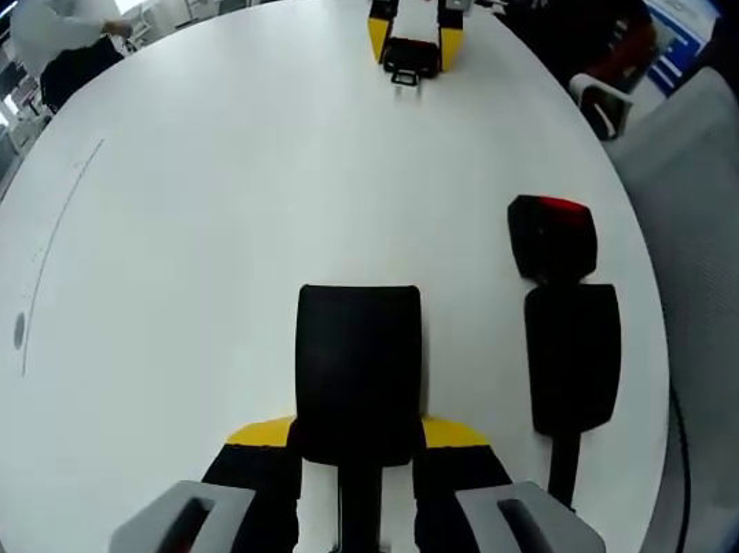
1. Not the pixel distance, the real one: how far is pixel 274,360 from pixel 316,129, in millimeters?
156 millimeters.
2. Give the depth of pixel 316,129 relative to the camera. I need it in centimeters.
18.7 centimeters.
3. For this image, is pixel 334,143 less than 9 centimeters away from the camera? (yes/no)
No.
